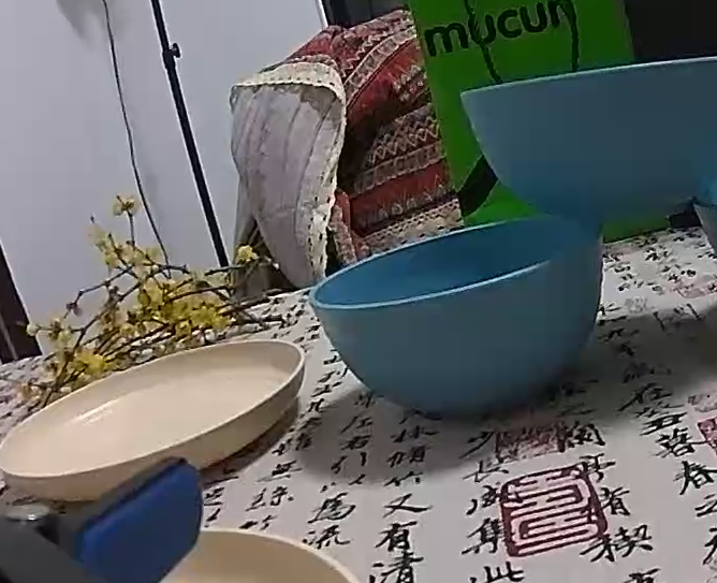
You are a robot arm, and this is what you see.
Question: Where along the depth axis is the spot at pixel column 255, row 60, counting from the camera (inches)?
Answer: 81.7

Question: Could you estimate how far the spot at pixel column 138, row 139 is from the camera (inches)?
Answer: 81.3

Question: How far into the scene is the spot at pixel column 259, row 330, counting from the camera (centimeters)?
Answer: 72.2

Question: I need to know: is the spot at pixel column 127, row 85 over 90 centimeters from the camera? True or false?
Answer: True

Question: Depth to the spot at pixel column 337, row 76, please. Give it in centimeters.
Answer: 121.8

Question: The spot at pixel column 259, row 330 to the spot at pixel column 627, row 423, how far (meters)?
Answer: 0.441

